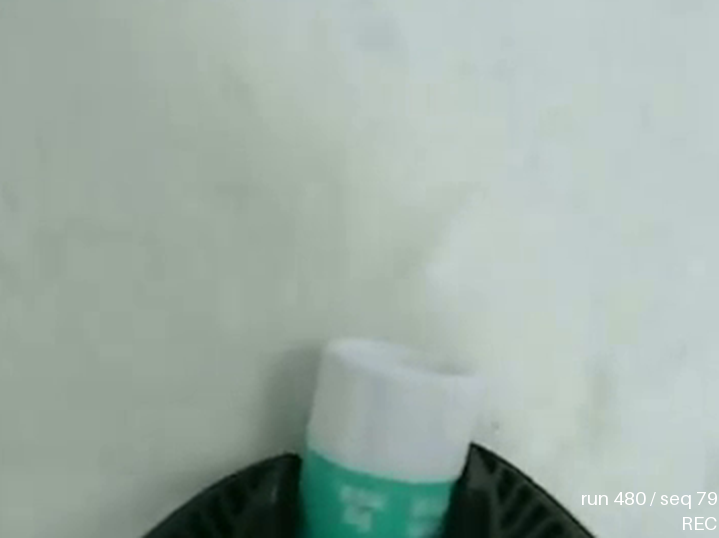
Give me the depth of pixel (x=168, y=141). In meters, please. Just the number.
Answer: 0.139
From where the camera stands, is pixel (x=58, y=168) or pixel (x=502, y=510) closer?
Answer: pixel (x=502, y=510)
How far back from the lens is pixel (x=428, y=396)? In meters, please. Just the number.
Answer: 0.118
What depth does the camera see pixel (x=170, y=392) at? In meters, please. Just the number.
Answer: 0.143
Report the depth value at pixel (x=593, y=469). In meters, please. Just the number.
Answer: 0.143
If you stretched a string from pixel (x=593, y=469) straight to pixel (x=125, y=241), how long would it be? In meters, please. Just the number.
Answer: 0.081
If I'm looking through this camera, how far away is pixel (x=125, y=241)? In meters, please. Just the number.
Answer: 0.142
